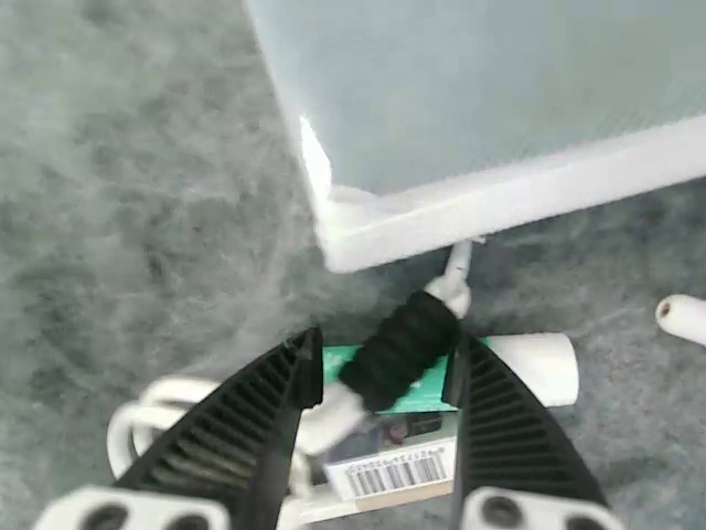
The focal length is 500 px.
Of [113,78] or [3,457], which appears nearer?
[113,78]

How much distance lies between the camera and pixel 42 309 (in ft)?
0.52

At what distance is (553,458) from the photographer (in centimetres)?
8.9

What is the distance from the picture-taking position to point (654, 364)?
0.15 m

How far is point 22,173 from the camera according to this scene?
147 millimetres

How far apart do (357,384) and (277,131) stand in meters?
0.07

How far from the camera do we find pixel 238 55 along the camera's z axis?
0.13 metres

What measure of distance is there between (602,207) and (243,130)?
0.10 m

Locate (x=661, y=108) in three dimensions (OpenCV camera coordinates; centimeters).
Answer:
(7.6, -4.0, 12.7)

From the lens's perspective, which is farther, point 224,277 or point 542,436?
point 224,277

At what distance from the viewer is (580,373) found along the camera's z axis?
0.15 meters

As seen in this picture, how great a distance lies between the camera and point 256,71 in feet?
0.44

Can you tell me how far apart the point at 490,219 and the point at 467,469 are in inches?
2.69

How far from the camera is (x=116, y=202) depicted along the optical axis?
0.15m

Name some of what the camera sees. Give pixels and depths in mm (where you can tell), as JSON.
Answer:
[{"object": "green-and-white barcoded stick", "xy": [530, 370], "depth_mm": 136}, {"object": "grey felt", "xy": [110, 199], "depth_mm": 146}, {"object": "pouch", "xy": [496, 99], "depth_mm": 129}, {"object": "looped white cable", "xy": [143, 403]}]

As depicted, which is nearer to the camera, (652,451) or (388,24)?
(388,24)

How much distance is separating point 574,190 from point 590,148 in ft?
0.04

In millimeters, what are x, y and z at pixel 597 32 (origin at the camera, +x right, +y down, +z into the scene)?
(58, -57, 123)
